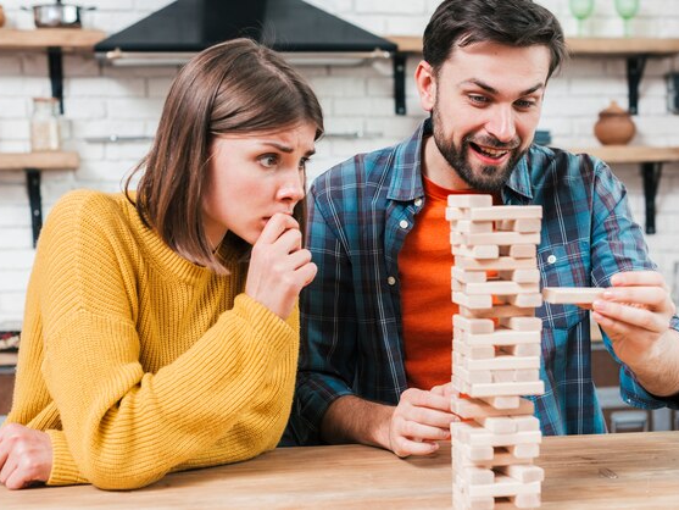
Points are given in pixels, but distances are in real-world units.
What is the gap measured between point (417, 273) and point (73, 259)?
2.61 ft

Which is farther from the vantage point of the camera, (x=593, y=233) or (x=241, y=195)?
(x=593, y=233)

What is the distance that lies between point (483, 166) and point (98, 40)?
2177mm

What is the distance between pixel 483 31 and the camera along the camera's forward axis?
1704mm

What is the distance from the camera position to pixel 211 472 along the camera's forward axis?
4.53 feet

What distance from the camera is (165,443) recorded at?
1250 mm

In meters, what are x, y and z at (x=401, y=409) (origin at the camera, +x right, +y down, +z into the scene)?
(0.10, 0.26, 1.47)

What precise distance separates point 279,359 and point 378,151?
0.82 metres

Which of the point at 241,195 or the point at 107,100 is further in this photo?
the point at 107,100

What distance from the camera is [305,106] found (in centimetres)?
143

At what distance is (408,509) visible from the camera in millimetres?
1207

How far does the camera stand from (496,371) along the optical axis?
1.17 m

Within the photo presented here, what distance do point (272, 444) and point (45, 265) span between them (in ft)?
1.55

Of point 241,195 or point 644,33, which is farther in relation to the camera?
point 644,33

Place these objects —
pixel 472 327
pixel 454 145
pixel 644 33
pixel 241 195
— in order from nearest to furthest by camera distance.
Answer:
pixel 472 327 < pixel 241 195 < pixel 454 145 < pixel 644 33

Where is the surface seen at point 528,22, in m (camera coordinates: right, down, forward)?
(0.36, -0.44, 1.69)

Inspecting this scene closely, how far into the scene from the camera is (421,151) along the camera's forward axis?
197 cm

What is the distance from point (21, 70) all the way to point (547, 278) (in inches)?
104

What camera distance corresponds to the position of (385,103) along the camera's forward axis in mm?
3913

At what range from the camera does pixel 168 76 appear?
3774 mm

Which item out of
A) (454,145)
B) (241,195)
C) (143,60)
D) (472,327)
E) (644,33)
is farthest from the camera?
(644,33)

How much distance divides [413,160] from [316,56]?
1.67 meters

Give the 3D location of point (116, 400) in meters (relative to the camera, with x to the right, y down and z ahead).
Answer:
(-0.31, 0.20, 1.23)
